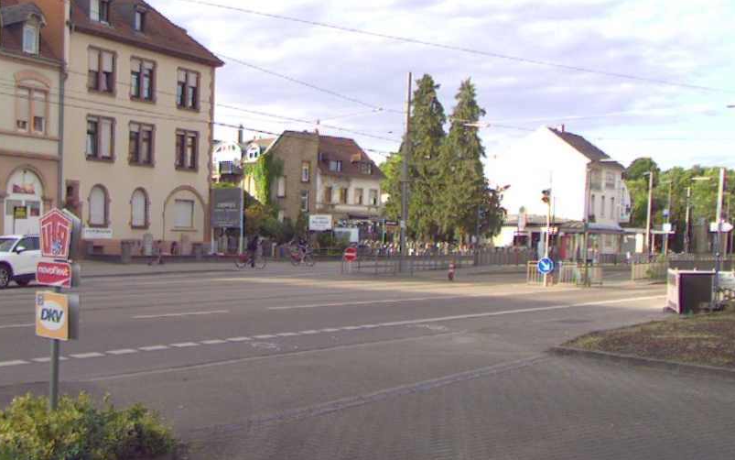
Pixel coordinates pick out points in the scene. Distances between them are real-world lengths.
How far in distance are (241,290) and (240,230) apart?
34.0 m

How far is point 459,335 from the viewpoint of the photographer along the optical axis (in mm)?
16920

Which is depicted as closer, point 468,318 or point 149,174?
point 468,318

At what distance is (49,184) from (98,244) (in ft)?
15.0

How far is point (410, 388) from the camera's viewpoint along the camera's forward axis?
10.6 metres

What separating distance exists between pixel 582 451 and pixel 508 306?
16798 millimetres

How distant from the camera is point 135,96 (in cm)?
4765

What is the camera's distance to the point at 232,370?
11464 mm

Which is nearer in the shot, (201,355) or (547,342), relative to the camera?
(201,355)

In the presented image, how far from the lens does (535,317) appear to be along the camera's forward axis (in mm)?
20401

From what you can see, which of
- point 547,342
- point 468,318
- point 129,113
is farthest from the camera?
point 129,113

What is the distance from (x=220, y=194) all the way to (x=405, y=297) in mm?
28970

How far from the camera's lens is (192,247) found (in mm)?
47528

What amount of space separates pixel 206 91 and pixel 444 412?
4616cm

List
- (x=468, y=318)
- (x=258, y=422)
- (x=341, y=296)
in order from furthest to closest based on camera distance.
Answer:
(x=341, y=296) → (x=468, y=318) → (x=258, y=422)

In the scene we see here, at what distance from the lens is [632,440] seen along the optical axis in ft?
26.1

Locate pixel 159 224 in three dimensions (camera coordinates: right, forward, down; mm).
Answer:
(-11651, 49544, -381)

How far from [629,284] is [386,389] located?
28.2 m

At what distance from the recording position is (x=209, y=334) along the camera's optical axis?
49.6 ft

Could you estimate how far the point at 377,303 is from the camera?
75.2 feet

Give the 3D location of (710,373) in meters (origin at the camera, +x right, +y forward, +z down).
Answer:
(3.99, 11.86, 1.67)

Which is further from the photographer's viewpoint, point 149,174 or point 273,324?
point 149,174

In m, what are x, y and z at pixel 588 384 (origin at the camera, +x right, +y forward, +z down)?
(2.44, 11.05, 1.71)
